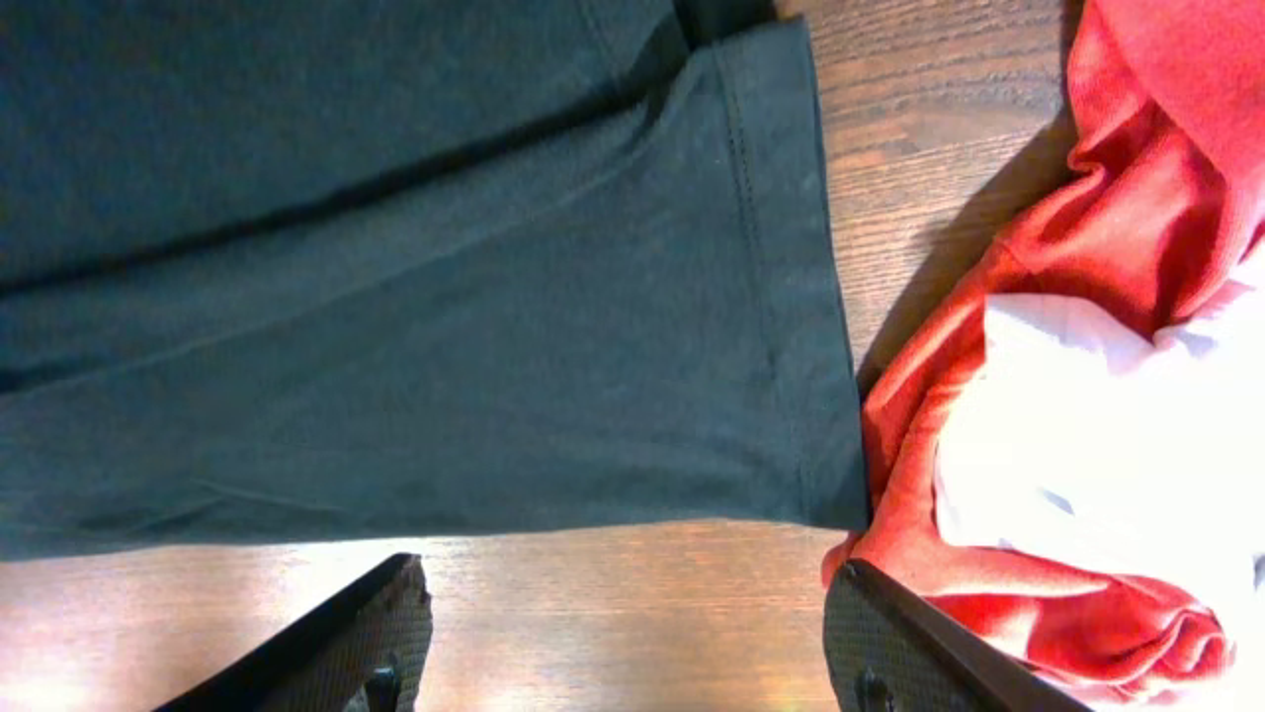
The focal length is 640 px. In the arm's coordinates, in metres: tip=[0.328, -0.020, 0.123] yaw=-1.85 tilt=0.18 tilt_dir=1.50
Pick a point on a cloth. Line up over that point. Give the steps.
Cloth: at (1131, 244)
Going straight down, the gripper lands at: (701, 280)
Offset right in the picture ≈ 0.116 m
Offset up in the picture ≈ 0.024 m
Picture right, in the arm's axes = (cos(yaw), sin(yaw)) = (cos(-1.85), sin(-1.85)) = (-0.276, -0.961)
Picture up, in the arm's axes = (-sin(yaw), cos(yaw)) = (0.961, -0.276)
Move = offset right * picture right + offset up * picture up = 0.116 * (-0.276, -0.961) + 0.024 * (0.961, -0.276) = (-0.009, -0.118) m
Goal = tip + move = (0.328, -0.020) + (-0.009, -0.118) = (0.319, -0.138) m
Length of the move = sqrt((-0.009)^2 + (-0.118)^2) = 0.118 m
Lined up before the move (within 0.02 m)? 0.118 >= 0.02, so no
